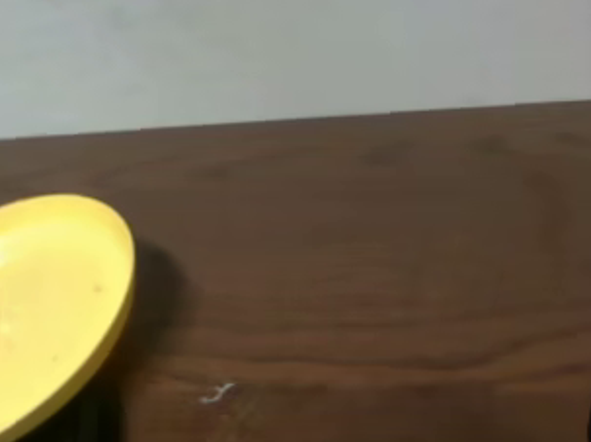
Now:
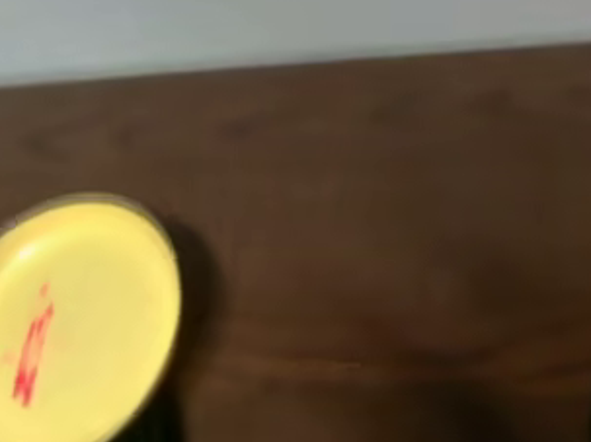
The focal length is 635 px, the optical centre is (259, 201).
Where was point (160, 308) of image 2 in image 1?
[105, 296]
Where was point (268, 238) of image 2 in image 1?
[240, 257]
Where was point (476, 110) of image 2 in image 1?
[463, 154]
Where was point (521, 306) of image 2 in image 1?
[523, 312]
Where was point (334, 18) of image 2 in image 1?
[319, 74]
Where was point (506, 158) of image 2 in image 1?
[496, 190]
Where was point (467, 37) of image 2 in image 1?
[451, 97]
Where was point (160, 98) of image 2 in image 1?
[141, 150]
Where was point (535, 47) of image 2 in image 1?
[519, 109]
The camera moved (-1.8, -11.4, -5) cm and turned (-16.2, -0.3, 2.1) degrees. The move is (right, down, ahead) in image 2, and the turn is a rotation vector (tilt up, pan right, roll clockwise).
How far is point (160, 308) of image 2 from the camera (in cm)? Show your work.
In image 1: (105, 296)
Lens distortion: small
Corrected for the turn = (105, 296) rotated by (16.2, 0.3, -2.1) degrees = (109, 121)
Disparity in y = 121 - 308 = -187 px
Pixels from centre = 121 - 201 = -80 px
Depth = (focal length * move down - pixels from centre * move ahead) / disparity = (635 * (-11.4) - (-80) * (-5)) / (-187) = (-7239 - 400) / (-187) = -7639 / (-187) = 40.9 cm
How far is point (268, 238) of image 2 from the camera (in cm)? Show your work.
In image 1: (240, 257)
Lens distortion: small
Corrected for the turn = (240, 257) rotated by (16.2, 0.3, -2.1) degrees = (242, 76)
Disparity in y = 76 - 238 = -162 px
Pixels from centre = 76 - 201 = -125 px
Depth = (focal length * move down - pixels from centre * move ahead) / disparity = (635 * (-11.4) - (-125) * (-5)) / (-162) = (-7239 - 625) / (-162) = -7864 / (-162) = 48.5 cm
